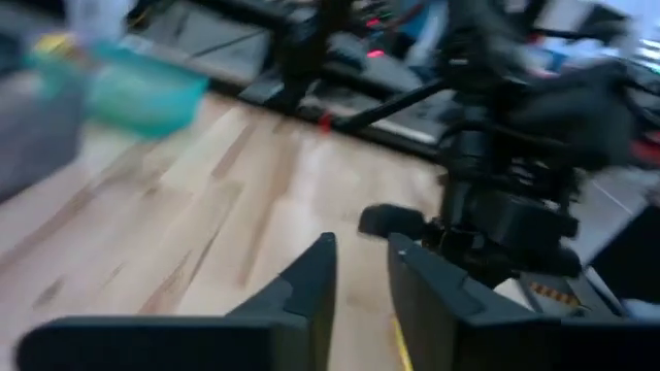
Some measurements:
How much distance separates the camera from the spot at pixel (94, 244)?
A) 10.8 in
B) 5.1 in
A)
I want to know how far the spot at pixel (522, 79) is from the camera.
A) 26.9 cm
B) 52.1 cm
A)
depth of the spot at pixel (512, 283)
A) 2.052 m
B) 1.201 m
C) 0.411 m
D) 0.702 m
C)
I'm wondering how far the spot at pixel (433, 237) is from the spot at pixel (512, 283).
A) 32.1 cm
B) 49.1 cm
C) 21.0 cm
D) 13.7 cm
C)
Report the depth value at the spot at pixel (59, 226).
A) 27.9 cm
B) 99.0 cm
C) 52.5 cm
A)
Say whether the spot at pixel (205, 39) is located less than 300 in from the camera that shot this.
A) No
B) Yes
B)
